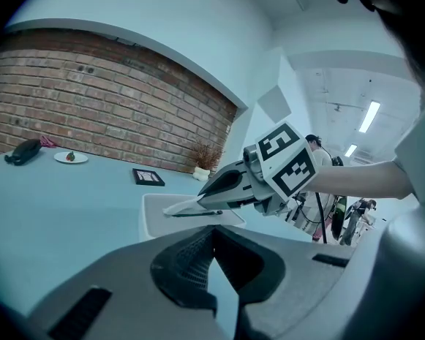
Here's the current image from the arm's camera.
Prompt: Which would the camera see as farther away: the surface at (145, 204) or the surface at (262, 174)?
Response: The surface at (145, 204), I'd say.

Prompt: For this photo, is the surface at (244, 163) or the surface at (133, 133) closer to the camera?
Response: Should be the surface at (244, 163).

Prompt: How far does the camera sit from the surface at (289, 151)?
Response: 11.1 centimetres, roughly.

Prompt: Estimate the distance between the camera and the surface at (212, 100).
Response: Estimated at 77.6 centimetres.

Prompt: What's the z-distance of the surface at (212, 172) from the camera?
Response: It's about 97.3 centimetres away.

